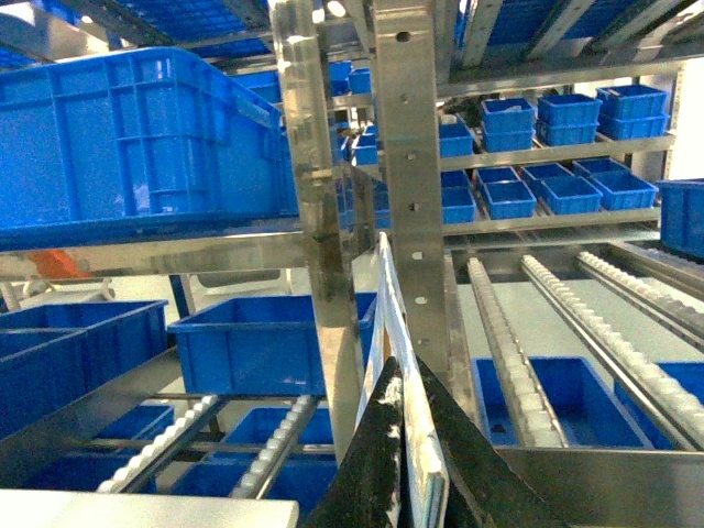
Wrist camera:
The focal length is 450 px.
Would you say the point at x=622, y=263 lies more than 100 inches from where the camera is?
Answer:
no
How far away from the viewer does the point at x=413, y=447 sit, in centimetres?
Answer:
7.3 centimetres
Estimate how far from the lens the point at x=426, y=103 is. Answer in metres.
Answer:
0.395 metres
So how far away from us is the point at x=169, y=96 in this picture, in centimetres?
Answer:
42.3 centimetres
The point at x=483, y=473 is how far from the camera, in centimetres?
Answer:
6.5 centimetres
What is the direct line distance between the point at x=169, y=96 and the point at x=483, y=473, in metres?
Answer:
0.459 metres
